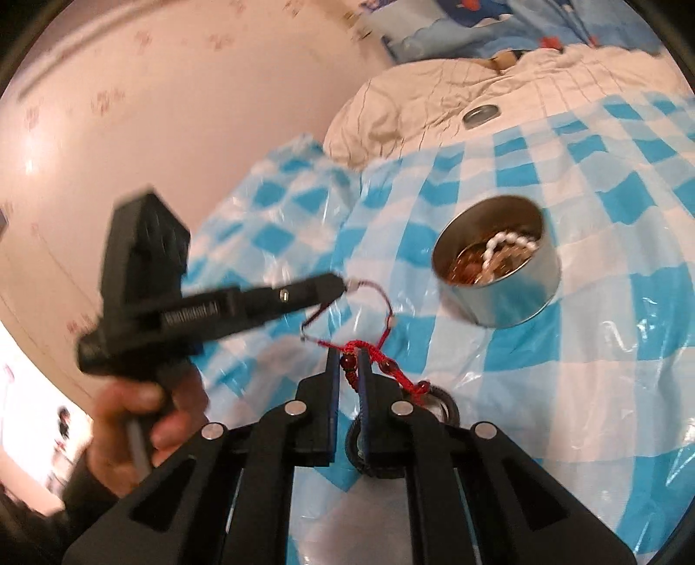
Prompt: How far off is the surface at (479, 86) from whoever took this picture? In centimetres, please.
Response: 53.9

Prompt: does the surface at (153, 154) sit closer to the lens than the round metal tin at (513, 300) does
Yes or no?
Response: No.

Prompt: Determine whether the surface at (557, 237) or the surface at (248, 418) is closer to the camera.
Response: surface at (557, 237)

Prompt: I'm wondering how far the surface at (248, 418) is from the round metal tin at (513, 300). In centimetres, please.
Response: 28.6

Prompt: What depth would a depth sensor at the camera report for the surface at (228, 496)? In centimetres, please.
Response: 4.9

